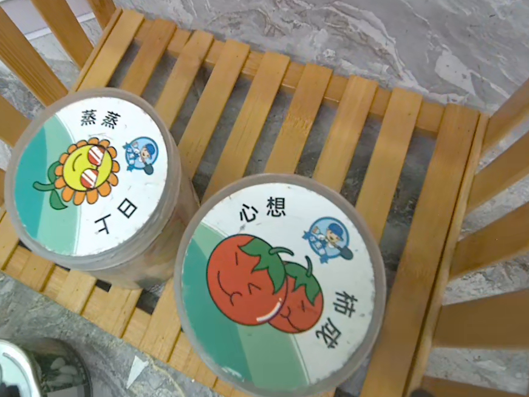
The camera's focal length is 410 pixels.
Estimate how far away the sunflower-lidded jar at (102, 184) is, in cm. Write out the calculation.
True span ≈ 8.2 cm
Edges: (70, 269), (137, 96)
Span in the image = √((137 - 70)² + (269 - 96)²) = 186 px
Depth = focal length · true span / span in the image = 410 · 8.2 / 186 = 18.1 cm
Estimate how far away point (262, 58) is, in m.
0.306
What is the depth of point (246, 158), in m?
0.277
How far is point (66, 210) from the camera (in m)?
0.186
